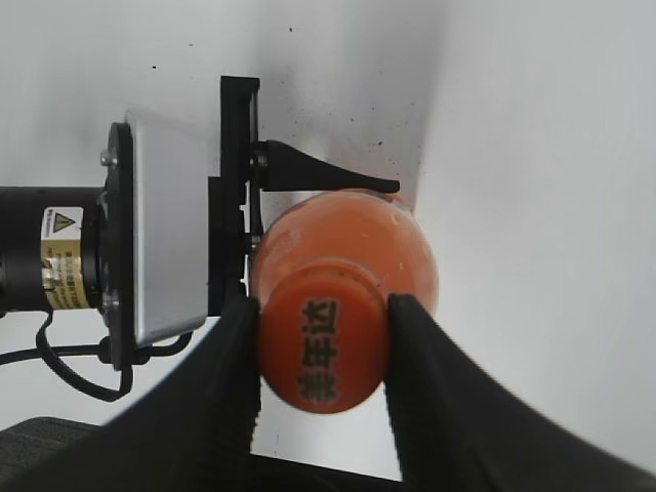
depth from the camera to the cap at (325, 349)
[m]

Depth: 0.117 m.

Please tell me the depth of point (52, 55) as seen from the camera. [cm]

Depth: 39.2 cm.

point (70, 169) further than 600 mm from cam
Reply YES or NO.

NO.

